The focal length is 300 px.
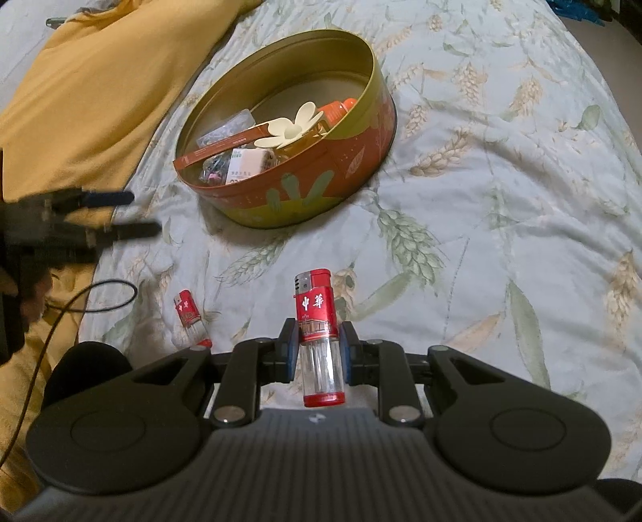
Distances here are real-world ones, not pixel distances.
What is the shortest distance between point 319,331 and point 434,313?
0.361ft

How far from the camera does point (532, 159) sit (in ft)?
0.656

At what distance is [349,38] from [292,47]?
0.330 feet

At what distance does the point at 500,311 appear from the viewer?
18.1 centimetres

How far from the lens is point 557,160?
18.7 centimetres

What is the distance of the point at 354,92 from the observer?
0.341 m

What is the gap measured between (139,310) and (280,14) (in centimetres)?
72.3

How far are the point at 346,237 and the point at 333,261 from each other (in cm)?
2.5

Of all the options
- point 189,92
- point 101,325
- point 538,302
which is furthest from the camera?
point 189,92

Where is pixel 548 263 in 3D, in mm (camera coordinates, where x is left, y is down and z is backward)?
(-175, 7, -176)

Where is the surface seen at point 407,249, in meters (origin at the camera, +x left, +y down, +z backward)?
(-0.073, -0.004, -0.234)

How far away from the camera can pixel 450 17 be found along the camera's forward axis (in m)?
0.329

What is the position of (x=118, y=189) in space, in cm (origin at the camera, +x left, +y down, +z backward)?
(37.5, -12.4, -46.5)

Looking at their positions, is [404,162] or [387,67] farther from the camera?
[387,67]

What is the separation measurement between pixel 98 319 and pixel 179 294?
0.654 ft

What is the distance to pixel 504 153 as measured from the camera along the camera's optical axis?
8.55 inches

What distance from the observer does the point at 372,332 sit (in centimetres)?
21.7

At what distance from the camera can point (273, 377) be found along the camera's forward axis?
0.304 ft

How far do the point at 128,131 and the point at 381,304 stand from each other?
0.570 meters

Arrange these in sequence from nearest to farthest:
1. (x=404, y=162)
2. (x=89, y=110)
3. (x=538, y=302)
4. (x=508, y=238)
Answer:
(x=538, y=302), (x=508, y=238), (x=404, y=162), (x=89, y=110)

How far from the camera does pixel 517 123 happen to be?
221 millimetres

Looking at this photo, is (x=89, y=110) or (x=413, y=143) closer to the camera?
(x=413, y=143)
